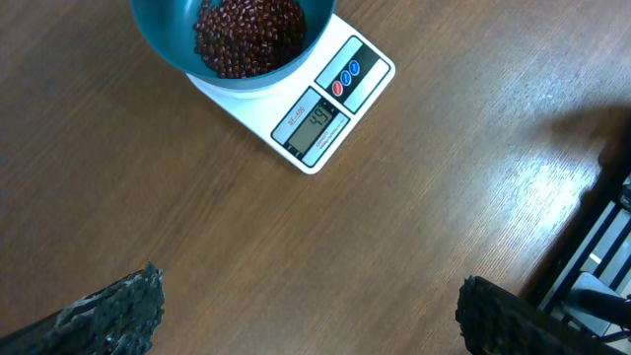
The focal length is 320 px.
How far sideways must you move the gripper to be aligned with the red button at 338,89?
2.4 cm to the right

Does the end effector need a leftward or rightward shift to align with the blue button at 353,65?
right

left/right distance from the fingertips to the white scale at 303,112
1.3 cm to the left

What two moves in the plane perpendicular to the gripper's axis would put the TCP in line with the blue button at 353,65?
4.0 cm to the right and 3.0 cm up

